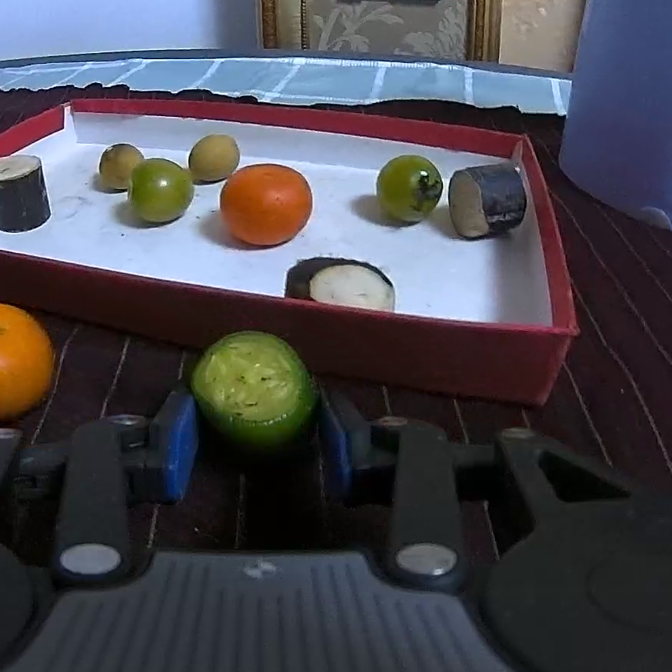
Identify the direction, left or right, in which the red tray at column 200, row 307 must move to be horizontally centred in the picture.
right
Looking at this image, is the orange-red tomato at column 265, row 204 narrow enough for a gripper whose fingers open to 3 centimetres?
no
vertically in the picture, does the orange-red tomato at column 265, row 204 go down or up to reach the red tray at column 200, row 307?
down
